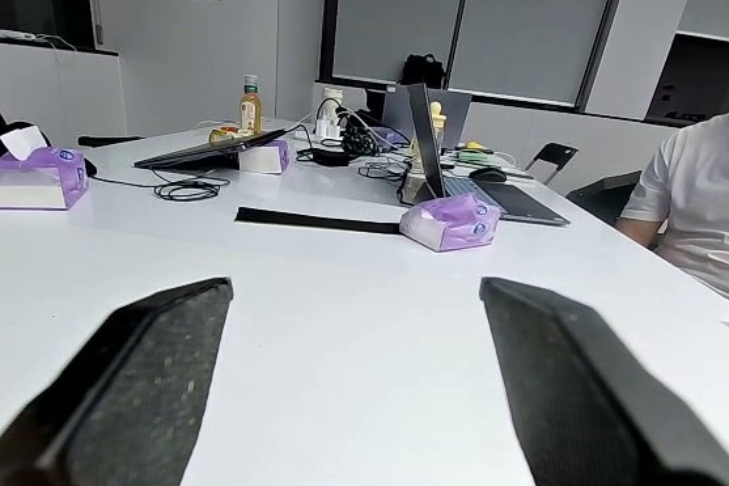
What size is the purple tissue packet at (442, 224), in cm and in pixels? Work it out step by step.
Physical span ≈ 15.4 cm
Opposite edges: (401, 230), (499, 216)
Apparent span = √((499 - 401)² + (230 - 216)²) = 99 px
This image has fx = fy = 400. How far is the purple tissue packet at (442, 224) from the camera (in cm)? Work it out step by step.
Depth = focal length · physical span / apparent span = 400 · 15.4 / 99 = 62.2 cm
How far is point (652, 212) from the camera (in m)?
1.01
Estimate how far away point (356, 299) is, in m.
0.42
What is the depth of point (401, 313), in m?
0.41
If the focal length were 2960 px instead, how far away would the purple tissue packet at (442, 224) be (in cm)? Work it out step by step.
Depth = focal length · physical span / apparent span = 2960 · 15.4 / 99 = 460.4 cm
